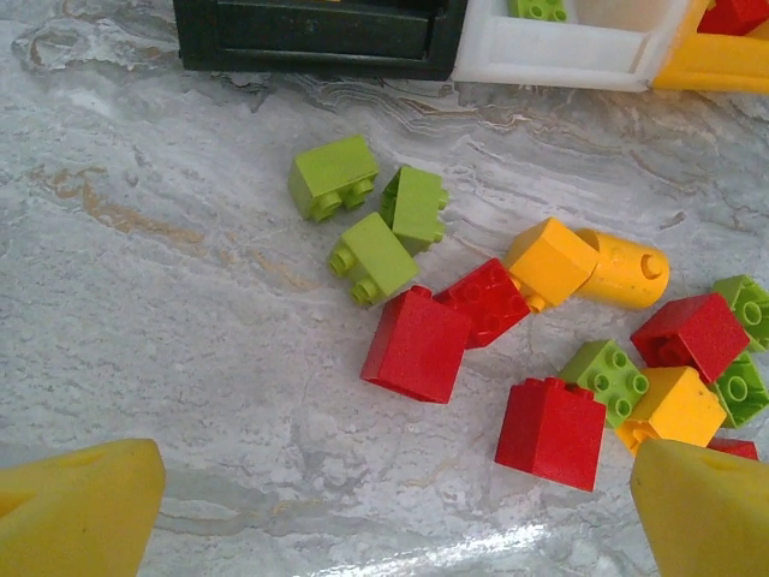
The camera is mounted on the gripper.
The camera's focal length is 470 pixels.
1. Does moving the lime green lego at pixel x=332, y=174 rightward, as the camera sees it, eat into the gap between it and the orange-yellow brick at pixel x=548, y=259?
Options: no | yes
yes
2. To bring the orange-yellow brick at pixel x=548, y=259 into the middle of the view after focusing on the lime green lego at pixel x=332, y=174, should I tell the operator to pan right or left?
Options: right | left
right
